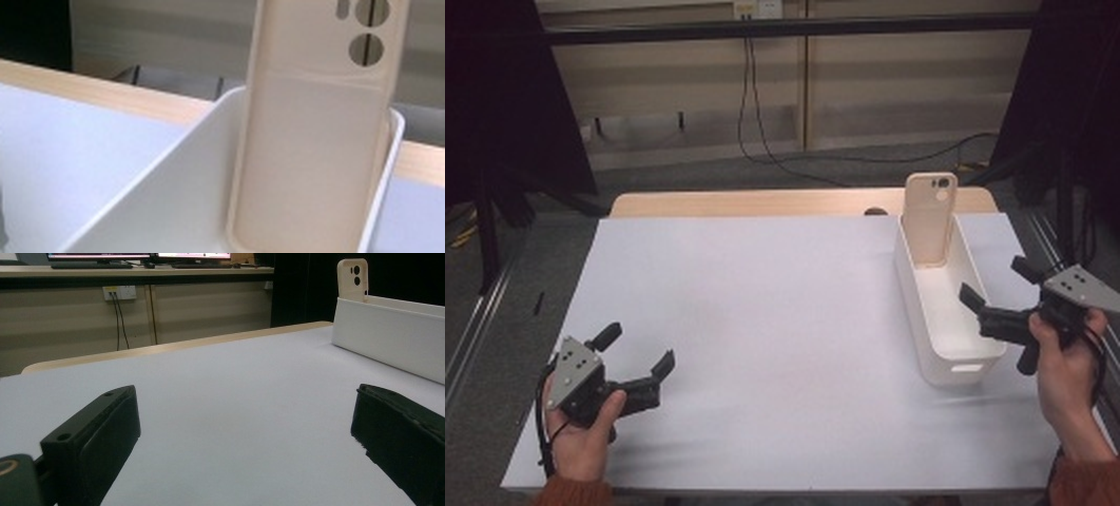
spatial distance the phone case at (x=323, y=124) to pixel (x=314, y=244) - 69 mm
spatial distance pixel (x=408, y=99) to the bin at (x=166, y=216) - 1379 mm
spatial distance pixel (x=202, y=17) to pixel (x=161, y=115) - 1154 mm
